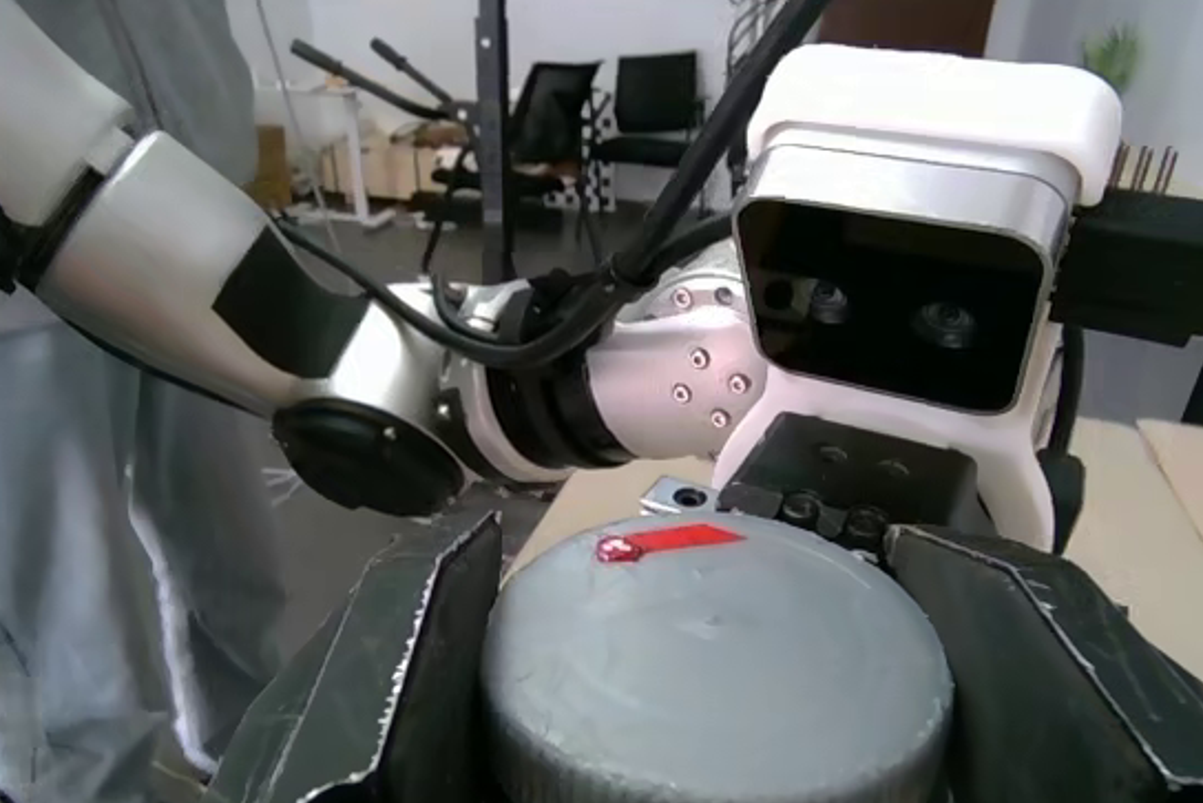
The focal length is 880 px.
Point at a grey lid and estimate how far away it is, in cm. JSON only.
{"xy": [710, 686], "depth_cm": 7.7}
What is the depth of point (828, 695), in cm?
7.8
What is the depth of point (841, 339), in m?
0.132
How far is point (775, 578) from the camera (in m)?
0.092
